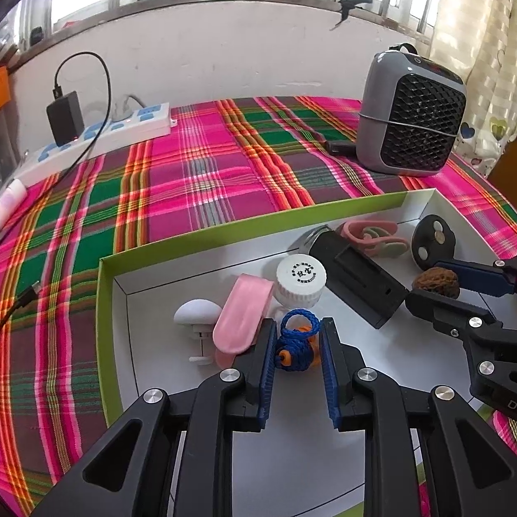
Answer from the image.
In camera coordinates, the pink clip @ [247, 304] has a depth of 11.3 centimeters.
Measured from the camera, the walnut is 13.4 centimeters away.
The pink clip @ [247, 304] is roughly 1.8 centimeters across.
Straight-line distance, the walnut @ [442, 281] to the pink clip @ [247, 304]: 11.1 centimeters.
